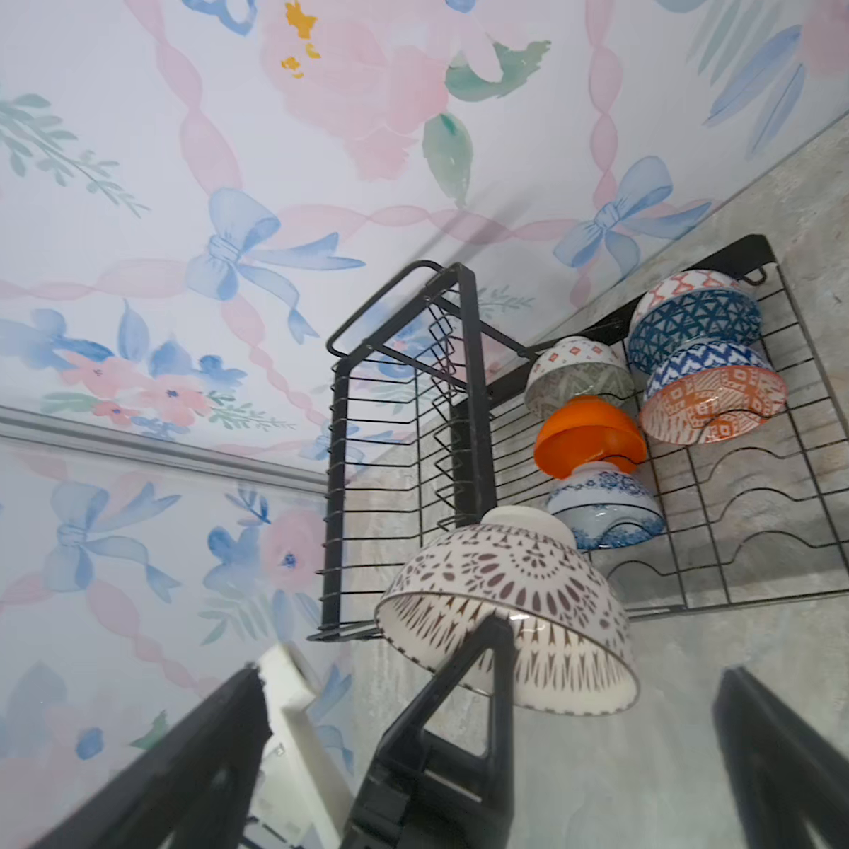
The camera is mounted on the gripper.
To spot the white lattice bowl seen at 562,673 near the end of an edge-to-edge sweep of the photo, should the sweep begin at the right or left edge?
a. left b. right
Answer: a
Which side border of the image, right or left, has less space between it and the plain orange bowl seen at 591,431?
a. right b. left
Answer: a
